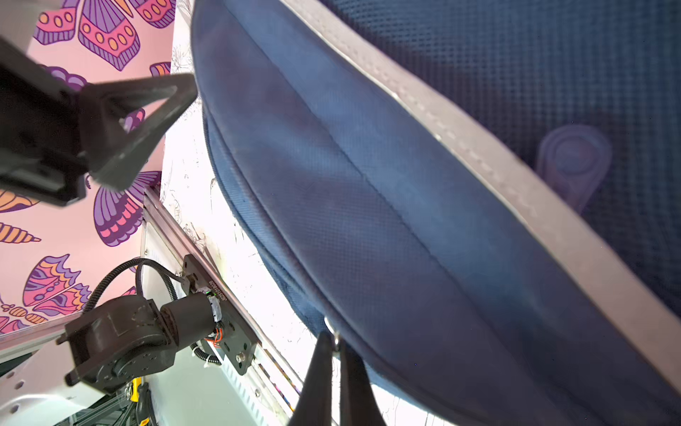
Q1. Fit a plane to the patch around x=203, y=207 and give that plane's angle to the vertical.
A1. 90 degrees

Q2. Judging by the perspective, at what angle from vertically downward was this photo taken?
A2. 34 degrees

